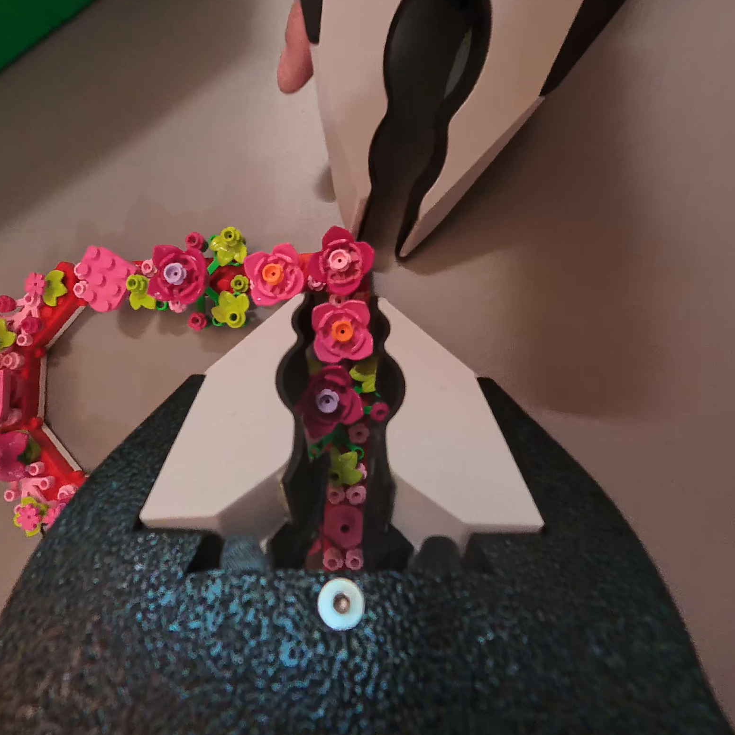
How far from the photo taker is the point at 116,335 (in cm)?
16.4

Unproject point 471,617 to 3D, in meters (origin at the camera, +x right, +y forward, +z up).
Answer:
(0.013, 0.052, -0.031)

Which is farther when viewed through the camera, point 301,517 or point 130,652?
point 301,517

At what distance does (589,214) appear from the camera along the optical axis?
14.9 cm

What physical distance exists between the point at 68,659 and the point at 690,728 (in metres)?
0.07

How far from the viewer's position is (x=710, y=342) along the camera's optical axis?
0.15 m

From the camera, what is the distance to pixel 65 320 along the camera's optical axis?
155 mm

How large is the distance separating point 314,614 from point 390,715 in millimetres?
13

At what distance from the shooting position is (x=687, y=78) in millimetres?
145

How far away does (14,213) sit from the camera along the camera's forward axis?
6.52 inches

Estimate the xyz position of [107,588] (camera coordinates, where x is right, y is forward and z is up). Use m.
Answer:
(-0.038, 0.054, -0.031)

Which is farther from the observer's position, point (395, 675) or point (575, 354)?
point (575, 354)

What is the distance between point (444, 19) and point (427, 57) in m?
0.02

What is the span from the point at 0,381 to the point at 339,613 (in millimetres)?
174

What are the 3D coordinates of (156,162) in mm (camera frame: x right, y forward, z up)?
(-98, 160, 94)

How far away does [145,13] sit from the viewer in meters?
0.16

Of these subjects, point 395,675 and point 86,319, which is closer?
point 395,675

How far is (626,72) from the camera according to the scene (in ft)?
0.48

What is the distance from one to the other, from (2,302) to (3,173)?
0.249 ft

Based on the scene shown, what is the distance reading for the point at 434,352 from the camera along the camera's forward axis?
10.5cm

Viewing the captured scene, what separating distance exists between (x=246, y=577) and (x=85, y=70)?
23.4cm
